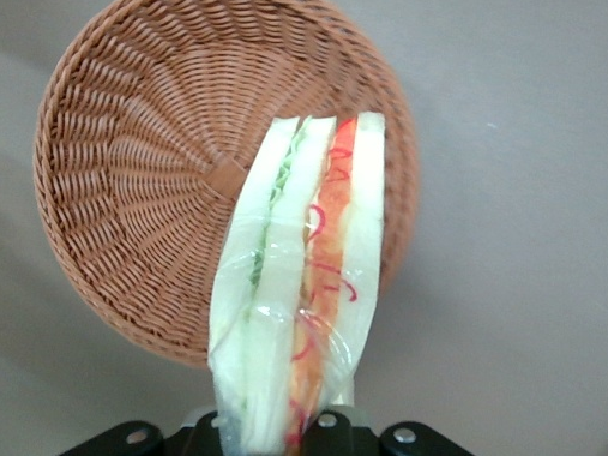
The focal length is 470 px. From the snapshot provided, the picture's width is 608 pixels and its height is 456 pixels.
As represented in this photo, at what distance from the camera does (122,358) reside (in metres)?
0.442

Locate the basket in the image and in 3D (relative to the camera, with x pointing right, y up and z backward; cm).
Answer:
(152, 167), at (-12.5, 5.0, -39.2)

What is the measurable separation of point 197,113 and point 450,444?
1.085 ft

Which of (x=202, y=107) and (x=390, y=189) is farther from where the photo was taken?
(x=202, y=107)

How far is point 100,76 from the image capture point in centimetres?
36.5

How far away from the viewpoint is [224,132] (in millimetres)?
376

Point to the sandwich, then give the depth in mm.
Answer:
(301, 289), 141 mm

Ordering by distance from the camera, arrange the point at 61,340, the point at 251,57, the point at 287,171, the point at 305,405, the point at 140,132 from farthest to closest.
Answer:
the point at 61,340, the point at 140,132, the point at 251,57, the point at 287,171, the point at 305,405

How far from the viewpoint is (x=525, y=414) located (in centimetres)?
38.9

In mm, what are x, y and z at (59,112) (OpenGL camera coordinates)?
(-186, 88, -361)

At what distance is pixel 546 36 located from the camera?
1.127ft

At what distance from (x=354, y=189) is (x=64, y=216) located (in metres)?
0.294

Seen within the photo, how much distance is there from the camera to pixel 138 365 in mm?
440

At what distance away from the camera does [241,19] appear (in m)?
0.346

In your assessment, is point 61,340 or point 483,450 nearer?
point 483,450

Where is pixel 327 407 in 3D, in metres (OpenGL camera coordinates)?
(0.006, -0.047, -0.121)

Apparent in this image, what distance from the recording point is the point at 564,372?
379 mm

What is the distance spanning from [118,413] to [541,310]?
1.309 feet

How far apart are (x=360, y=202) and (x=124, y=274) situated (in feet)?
0.953
